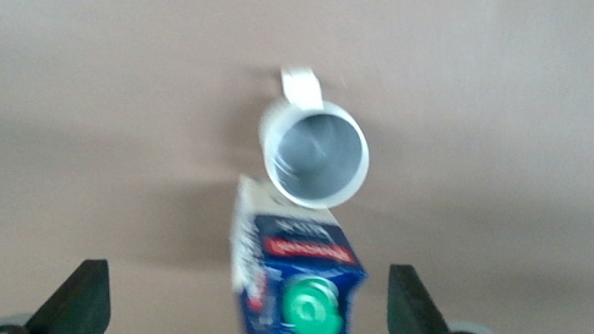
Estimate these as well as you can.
<question>how far forward must the claw go to be level with the milk seen at (300, 300)
Answer in mm.</question>
<answer>Around 123 mm to go.</answer>
<question>Does the extended centerline of the gripper come within 20 mm of the cup seen at (314, 154)?</question>
<answer>no</answer>
<question>Need to align with the milk seen at (300, 300): what's my horizontal and vertical correction? Answer in mm.</question>
<answer>The move is 23 mm right and 66 mm down.</answer>
